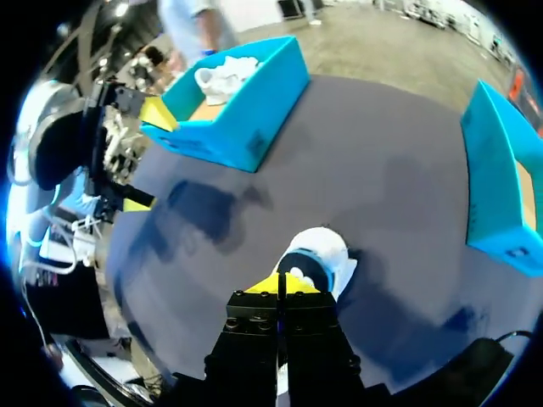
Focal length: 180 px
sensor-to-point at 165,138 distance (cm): 34.2
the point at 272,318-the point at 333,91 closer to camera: point at 272,318
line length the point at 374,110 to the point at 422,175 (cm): 16.6
